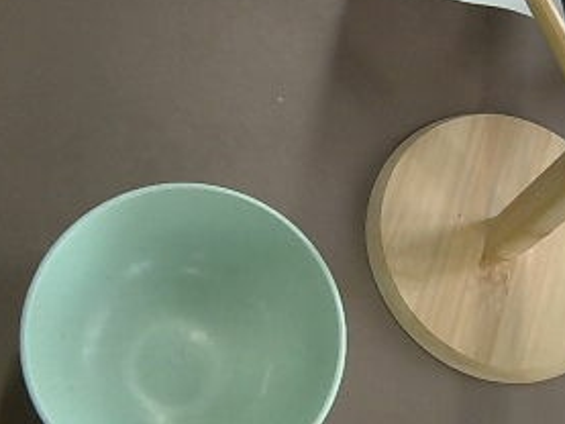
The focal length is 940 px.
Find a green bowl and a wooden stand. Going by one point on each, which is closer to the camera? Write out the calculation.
Green bowl: pixel (184, 314), depth ≈ 43.9 cm
Wooden stand: pixel (482, 213), depth ≈ 50.3 cm
Comparison: 43.9 < 50.3
Closer: green bowl
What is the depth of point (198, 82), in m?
0.50
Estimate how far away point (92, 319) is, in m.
0.42
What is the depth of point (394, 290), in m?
0.48
